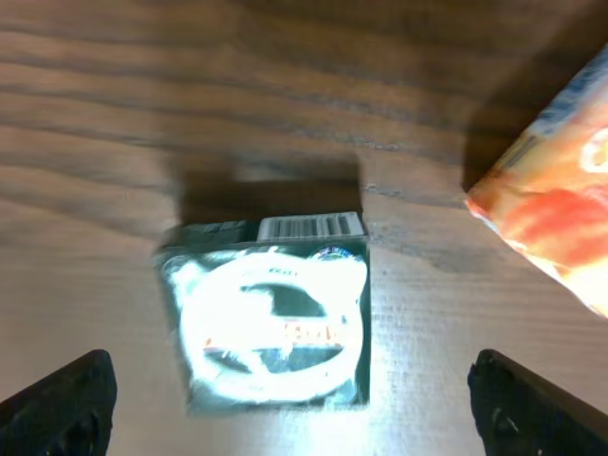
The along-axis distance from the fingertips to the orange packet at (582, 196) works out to 2.5cm.
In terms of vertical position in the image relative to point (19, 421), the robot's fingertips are further up.
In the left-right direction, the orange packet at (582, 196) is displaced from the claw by 7.5cm right.
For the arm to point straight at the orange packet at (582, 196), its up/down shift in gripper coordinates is 3.4cm up.
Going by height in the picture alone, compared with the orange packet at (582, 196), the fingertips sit lower.
